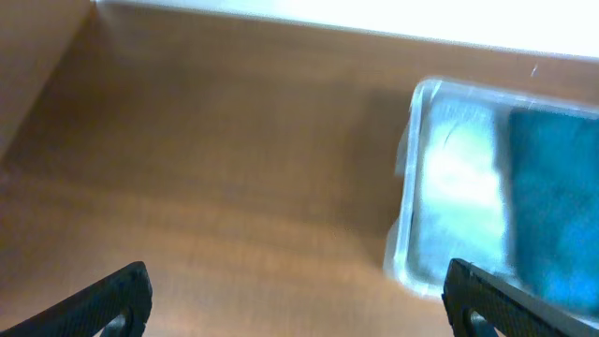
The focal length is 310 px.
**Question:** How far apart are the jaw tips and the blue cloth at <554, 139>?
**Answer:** Measured at the fingertips, my distance to the blue cloth at <554, 139> is 43 cm.

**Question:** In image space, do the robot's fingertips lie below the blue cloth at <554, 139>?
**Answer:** Yes.

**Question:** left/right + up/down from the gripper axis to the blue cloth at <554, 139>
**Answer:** The alignment correction needed for the blue cloth at <554, 139> in gripper coordinates is 32 cm right and 6 cm down.

